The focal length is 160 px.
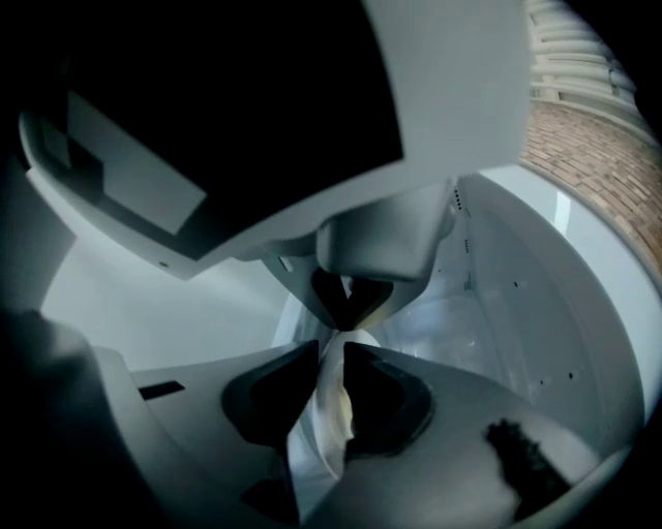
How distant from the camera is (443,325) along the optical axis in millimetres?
248

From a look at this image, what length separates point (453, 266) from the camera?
219 mm

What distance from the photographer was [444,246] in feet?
0.66

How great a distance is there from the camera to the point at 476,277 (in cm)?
20.9

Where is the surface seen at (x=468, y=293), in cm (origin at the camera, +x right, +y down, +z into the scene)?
(25.4, 5.8, 23.6)

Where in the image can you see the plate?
(328,414)

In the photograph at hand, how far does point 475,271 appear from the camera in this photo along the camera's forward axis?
0.20 m

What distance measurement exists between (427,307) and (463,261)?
11.4 centimetres

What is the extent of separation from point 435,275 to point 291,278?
0.25 metres

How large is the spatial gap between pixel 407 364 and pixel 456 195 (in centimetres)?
17.6

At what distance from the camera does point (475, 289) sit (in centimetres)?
22.6

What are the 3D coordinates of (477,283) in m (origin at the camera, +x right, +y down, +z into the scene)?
(0.255, 0.036, 0.215)

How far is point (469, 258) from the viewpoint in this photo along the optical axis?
19.5cm

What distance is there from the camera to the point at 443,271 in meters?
0.23
